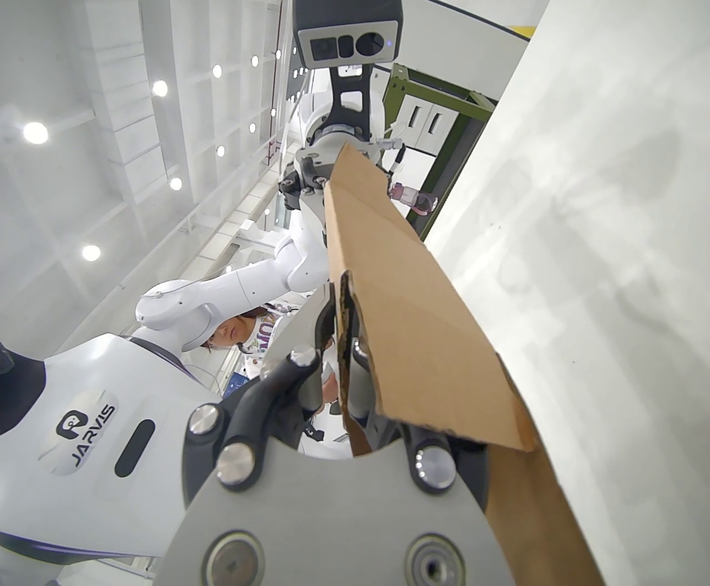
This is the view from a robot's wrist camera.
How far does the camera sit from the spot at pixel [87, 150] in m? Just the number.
3.27
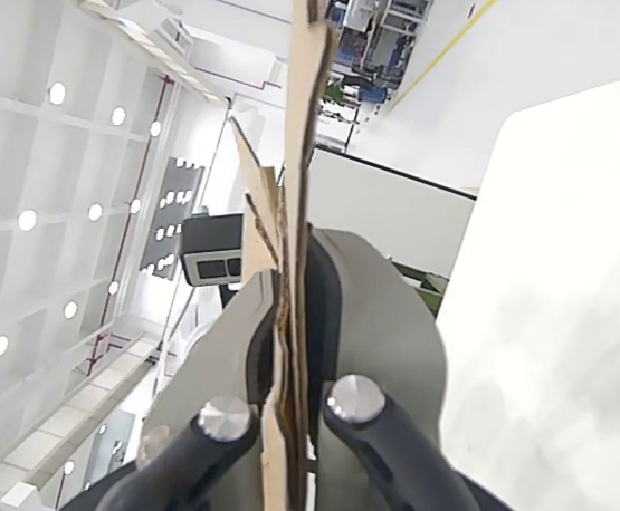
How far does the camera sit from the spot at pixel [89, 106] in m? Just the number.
5.79
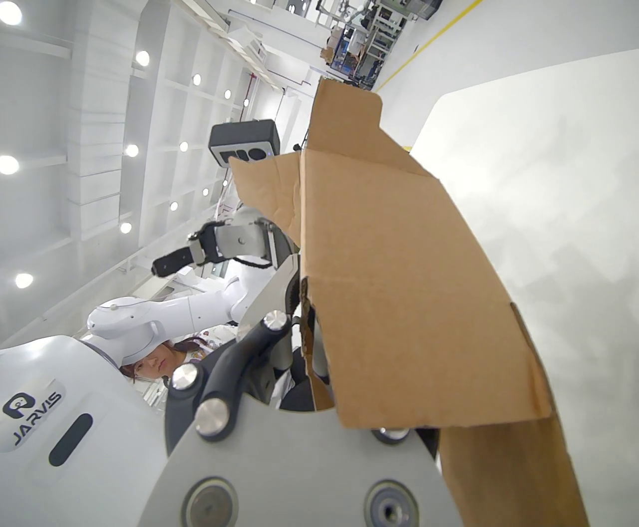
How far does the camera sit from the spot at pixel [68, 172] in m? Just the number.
3.34
